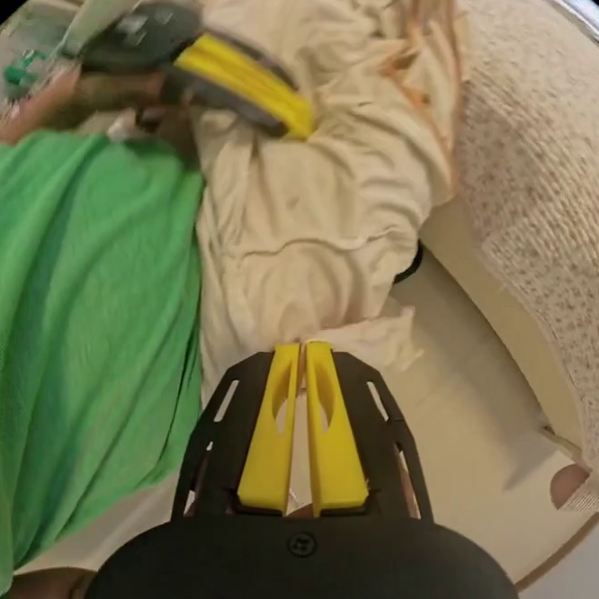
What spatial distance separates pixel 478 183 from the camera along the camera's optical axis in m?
0.297

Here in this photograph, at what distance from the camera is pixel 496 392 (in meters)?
0.715

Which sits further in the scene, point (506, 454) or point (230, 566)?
point (506, 454)

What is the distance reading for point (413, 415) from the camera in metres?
0.768

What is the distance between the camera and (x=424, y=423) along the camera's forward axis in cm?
75.8

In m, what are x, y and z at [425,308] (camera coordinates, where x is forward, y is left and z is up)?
(0.786, -0.422, -0.016)

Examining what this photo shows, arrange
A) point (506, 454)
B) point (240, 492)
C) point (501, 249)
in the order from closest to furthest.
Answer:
point (240, 492) → point (501, 249) → point (506, 454)

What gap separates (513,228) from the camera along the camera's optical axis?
26.2 cm

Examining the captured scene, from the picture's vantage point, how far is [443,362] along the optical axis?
30.04 inches

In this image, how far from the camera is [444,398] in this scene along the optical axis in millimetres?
752

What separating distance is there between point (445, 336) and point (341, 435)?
85.5cm

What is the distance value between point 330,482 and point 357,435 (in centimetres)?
1.8

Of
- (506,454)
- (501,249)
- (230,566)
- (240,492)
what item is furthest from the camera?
(506,454)

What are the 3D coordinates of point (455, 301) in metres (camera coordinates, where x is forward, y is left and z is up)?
(0.768, -0.530, 0.012)

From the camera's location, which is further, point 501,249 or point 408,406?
point 408,406

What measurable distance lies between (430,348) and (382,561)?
0.865 m

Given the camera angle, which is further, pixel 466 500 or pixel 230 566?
pixel 466 500

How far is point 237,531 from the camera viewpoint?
0.037 m

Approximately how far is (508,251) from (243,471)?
411mm

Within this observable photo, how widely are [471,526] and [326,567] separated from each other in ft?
4.559

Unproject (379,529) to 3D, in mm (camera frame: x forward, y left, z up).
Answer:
(37, -18, -48)

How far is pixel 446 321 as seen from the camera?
0.771 m

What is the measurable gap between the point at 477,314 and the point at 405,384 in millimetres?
358
